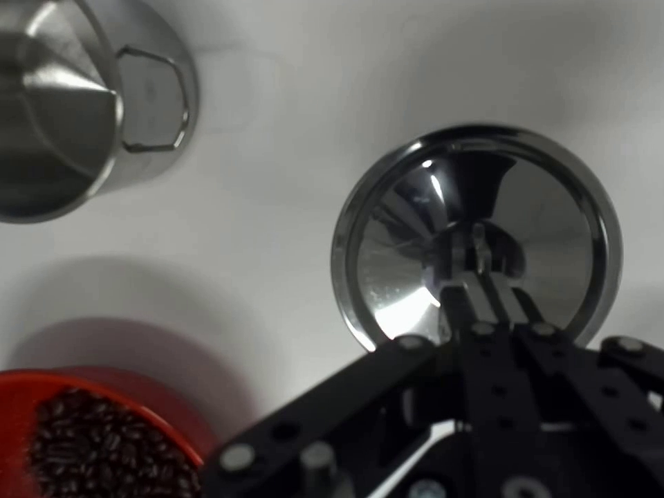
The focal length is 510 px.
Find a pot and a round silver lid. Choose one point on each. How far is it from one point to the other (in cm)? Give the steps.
Pot: pixel (70, 85), depth ≈ 23.8 cm
Round silver lid: pixel (492, 177), depth ≈ 17.5 cm
Gap in the image plane ≈ 19.2 cm
Depth gap = 23.8 - 17.5 = 6.3 cm
Total distance = √(gap in the image plane² + depth gap²) = √(19.2² + 6.3²) = 20.2 cm
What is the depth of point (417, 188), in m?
0.18
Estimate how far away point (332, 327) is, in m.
0.27
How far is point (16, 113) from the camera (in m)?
0.23
